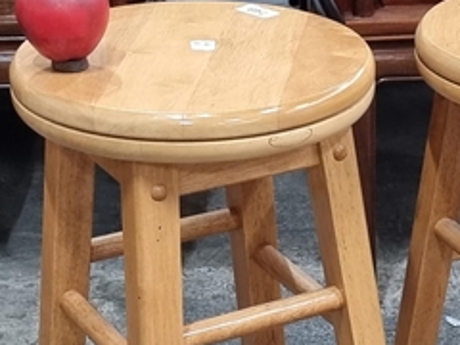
### What would a ruler say the round stool top at (202, 73) is, lengthwise, in cm?
30 cm.

### Next, the distance between the red apple at (62, 16) and the round stool top at (202, 73). (in cm)
13 cm.

